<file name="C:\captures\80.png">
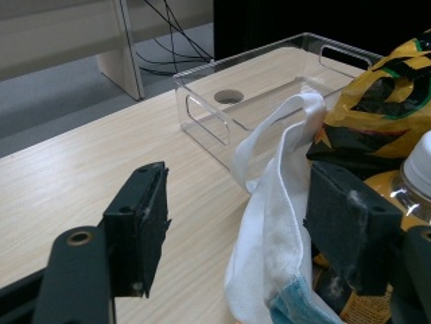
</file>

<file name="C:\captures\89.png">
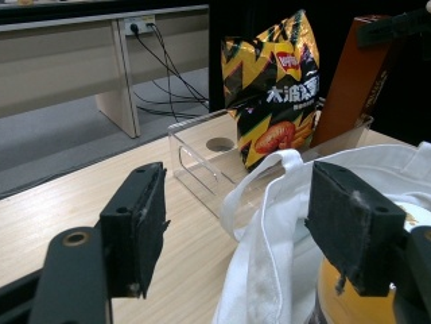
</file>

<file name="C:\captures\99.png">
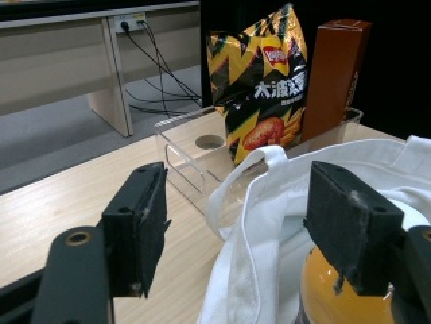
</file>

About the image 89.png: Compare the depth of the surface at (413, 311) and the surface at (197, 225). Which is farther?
surface at (197, 225)
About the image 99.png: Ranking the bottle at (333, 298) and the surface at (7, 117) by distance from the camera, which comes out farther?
surface at (7, 117)
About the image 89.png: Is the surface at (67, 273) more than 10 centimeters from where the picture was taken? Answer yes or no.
No
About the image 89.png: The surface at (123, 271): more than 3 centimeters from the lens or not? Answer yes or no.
Yes
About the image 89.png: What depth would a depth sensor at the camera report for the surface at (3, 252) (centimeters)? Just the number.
32.2
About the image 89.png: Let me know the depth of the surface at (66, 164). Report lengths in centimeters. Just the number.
158.8
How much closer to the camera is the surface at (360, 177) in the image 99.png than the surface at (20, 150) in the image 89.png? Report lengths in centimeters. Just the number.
138.7
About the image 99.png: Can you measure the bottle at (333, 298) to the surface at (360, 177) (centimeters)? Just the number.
19.0
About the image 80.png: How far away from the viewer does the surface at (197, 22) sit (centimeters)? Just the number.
173.5
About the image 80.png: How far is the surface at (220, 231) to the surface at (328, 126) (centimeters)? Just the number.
15.2
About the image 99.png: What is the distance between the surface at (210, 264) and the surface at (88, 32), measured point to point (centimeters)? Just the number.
144.0
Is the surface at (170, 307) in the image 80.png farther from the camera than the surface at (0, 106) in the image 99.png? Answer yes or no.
No
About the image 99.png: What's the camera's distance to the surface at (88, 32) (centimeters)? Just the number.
139.1
